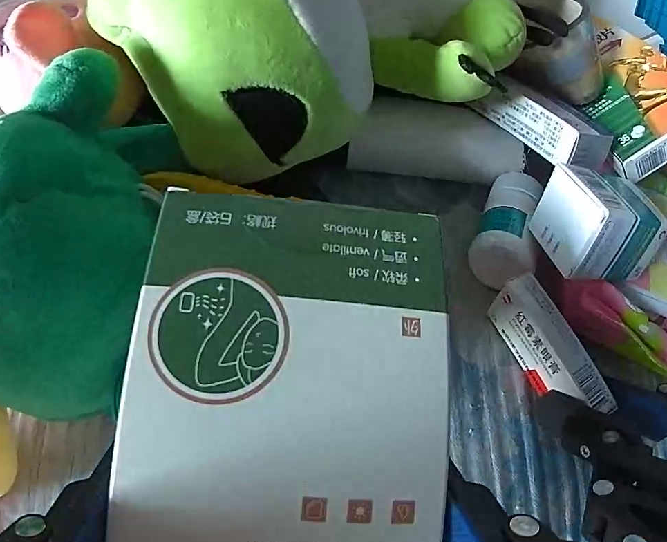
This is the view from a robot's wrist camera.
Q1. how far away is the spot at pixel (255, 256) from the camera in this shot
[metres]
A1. Approx. 0.101 m

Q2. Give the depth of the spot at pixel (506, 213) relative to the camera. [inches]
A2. Approx. 7.5 in

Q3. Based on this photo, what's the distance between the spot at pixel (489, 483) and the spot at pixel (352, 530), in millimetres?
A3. Approx. 96 mm

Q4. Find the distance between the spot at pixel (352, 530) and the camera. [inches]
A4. Approx. 2.9 in

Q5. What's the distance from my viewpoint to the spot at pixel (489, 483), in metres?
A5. Approx. 0.145 m

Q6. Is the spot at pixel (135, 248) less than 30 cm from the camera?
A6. Yes

